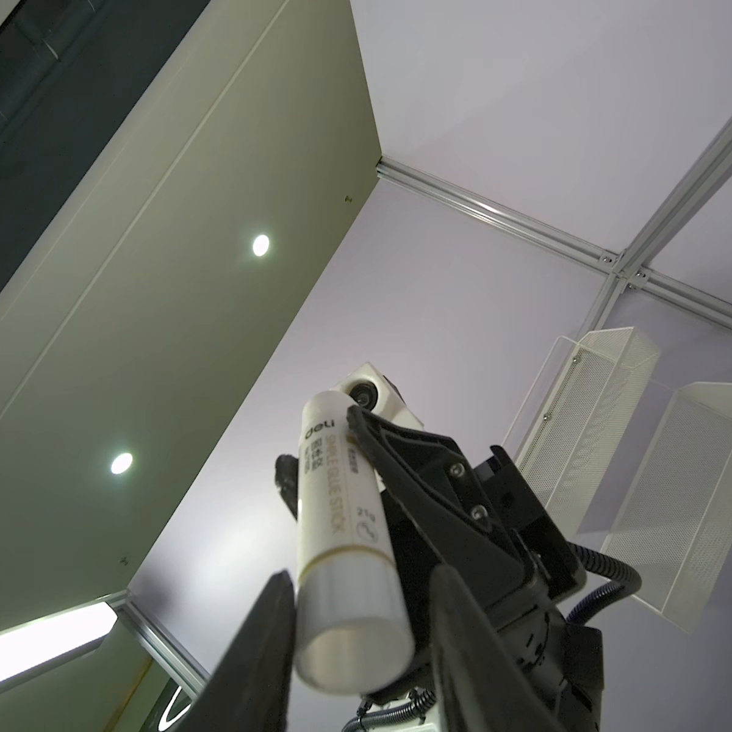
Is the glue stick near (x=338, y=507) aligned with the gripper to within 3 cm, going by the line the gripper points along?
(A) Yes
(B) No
(A) Yes
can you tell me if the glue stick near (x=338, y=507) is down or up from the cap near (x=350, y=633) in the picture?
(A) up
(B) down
(A) up
